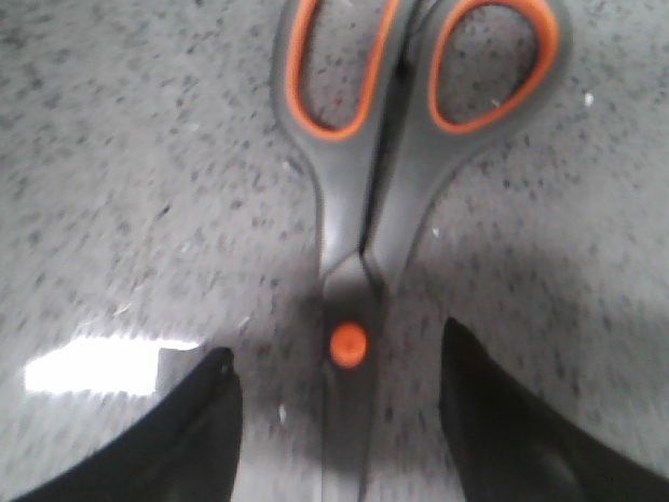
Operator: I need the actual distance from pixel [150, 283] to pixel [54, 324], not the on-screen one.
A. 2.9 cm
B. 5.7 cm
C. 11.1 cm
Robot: A. 2.9 cm
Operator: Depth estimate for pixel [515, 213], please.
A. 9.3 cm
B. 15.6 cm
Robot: B. 15.6 cm
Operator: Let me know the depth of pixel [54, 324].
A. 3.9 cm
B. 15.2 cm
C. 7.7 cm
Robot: B. 15.2 cm
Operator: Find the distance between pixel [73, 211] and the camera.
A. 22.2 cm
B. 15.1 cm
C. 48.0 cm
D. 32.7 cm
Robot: B. 15.1 cm
